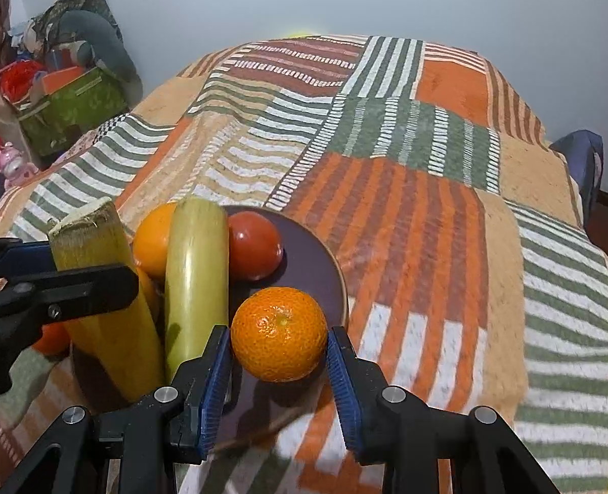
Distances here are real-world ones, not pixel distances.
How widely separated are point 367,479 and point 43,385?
0.746ft

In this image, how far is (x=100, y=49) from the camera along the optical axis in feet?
3.400

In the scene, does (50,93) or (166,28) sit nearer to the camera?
(50,93)

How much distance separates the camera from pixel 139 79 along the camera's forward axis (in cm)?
128.6

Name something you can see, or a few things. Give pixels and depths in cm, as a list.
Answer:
- tangerine [278, 335]: 10.4 cm
- plate [336, 273]: 19.9 cm

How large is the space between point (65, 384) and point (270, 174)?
258 mm

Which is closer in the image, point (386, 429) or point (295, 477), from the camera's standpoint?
point (386, 429)

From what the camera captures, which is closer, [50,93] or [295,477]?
[295,477]

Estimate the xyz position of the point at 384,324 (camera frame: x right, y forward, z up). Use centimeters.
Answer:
(4.9, 18.1, -4.6)

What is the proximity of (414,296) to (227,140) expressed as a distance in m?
0.256

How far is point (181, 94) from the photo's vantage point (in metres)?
0.419

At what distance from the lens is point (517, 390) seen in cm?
14.1

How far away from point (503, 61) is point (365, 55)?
2.967 feet

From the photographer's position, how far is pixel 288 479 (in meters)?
0.120

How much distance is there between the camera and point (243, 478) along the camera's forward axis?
0.396 feet

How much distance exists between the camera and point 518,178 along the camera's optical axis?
0.298 meters

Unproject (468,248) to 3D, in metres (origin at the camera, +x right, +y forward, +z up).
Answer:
(0.127, 0.218, 0.000)

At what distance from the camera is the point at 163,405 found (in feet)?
0.220
